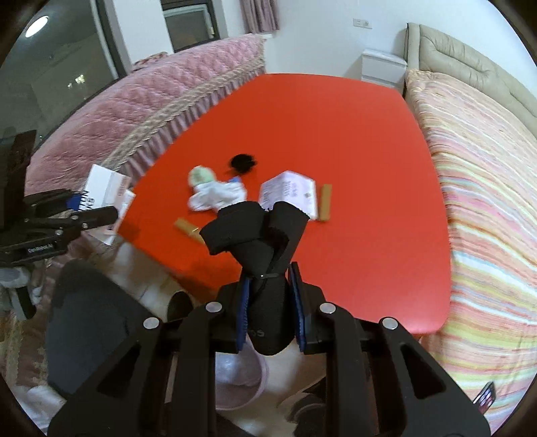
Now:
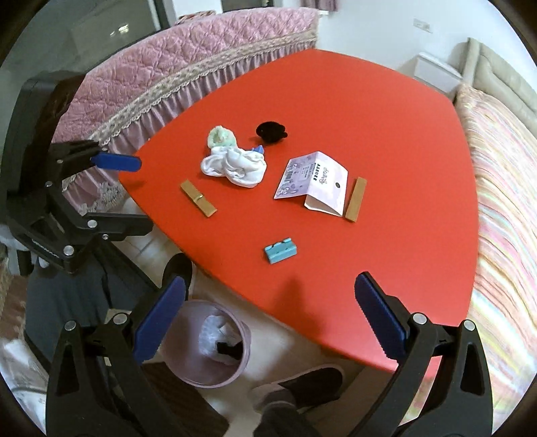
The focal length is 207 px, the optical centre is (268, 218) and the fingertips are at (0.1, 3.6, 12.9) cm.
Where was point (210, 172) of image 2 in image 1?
[199, 208]
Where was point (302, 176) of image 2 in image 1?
[276, 195]
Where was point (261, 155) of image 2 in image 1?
[239, 184]
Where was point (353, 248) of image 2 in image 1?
[331, 242]
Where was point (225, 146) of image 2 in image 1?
[206, 183]
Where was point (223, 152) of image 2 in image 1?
[206, 188]
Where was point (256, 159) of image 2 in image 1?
[236, 189]
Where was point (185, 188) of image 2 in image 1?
[179, 225]
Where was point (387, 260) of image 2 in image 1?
[361, 245]
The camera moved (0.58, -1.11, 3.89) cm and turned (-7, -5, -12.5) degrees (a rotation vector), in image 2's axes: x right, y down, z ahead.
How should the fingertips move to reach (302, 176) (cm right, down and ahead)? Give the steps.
In image 1: (276, 195)
Lens distortion: small
Without the rotation = (276, 195) rotated by (7, 5, 12.5) degrees = (302, 173)
Shift in y = 173 - 176 = -3 px, too small to triangulate
Depth ≈ 20.9 cm
Right of the camera = (x - centre x) × depth / focal length = (302 - 268) × 20.9 / 207 = 3.4 cm
Down from the camera = (y - centre y) × depth / focal length = (176 - 218) × 20.9 / 207 = -4.2 cm
From the fingertips = (right, down, depth) - fingertips = (3.4, -4.2, 20.9) - (0.1, 3.6, 12.9) = (3.3, -7.8, 8.0) cm
If I closed now, would that point be between the fingertips? no
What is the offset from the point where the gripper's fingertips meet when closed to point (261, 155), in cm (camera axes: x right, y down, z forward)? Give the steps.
In image 1: (239, 184)
Lens distortion: small
Without the rotation = (239, 184) rotated by (7, 5, 12.5) degrees = (268, 154)
Shift in x = 268 - 261 = 7 px, too small to triangulate
Depth ≈ 20.2 cm
Right of the camera ≈ -0.7 cm
Down from the camera ≈ -6.3 cm
From the fingertips = (right, down, depth) - fingertips = (-0.7, -6.3, 20.2) - (0.1, 3.6, 12.9) = (-0.8, -9.9, 7.3) cm
If I closed now, would that point be between the fingertips? no
